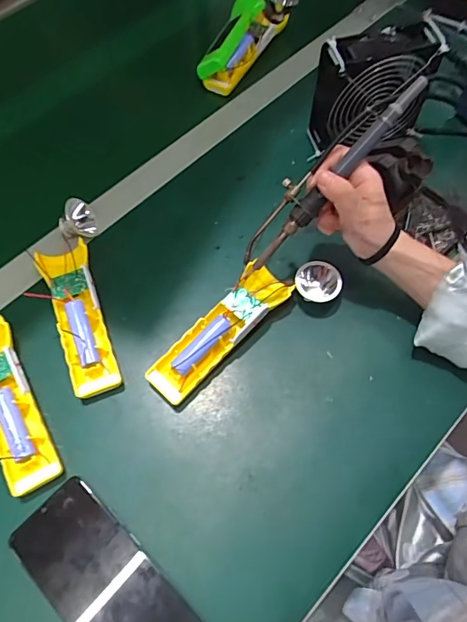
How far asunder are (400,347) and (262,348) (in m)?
0.134

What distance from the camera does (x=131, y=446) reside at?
0.407m

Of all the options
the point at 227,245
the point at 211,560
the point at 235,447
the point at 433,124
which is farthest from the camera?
the point at 433,124

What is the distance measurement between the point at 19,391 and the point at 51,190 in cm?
73.1

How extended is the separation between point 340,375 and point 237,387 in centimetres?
9.8

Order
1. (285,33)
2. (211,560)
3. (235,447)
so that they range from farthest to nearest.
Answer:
(285,33), (235,447), (211,560)

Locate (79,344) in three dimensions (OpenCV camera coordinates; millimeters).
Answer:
(-144, 31, 428)

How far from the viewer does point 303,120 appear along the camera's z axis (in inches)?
22.94

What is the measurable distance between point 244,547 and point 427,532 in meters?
0.253

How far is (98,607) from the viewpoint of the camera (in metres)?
0.344

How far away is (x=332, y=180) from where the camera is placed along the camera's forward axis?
1.247ft

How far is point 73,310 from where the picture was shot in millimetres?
438

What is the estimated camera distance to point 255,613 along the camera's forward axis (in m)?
0.357

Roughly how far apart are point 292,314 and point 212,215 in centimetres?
14.5

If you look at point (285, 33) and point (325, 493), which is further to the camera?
point (285, 33)

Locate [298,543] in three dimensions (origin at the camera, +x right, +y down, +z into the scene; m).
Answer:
(0.055, 0.195, 0.384)

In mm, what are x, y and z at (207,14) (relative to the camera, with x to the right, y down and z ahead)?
(-44, -498, 771)

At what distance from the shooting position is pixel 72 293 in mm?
446

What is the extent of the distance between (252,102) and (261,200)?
0.196m

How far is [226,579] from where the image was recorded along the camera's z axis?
368 mm

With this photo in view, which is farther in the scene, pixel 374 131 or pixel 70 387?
pixel 70 387

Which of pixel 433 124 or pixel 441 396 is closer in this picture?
pixel 441 396

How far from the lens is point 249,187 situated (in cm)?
53.9
